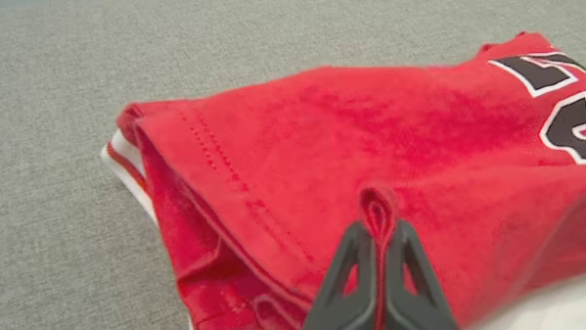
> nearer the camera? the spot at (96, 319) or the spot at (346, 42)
Should be the spot at (96, 319).
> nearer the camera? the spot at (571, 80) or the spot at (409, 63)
Should be the spot at (571, 80).
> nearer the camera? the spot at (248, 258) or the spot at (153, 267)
Should be the spot at (248, 258).
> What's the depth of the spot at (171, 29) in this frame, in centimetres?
Somewhere near 29.7 centimeters.
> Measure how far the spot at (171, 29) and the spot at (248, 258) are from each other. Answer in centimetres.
It's about 20.4 centimeters.
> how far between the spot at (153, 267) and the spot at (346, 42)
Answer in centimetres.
Straight line: 17.0 centimeters.
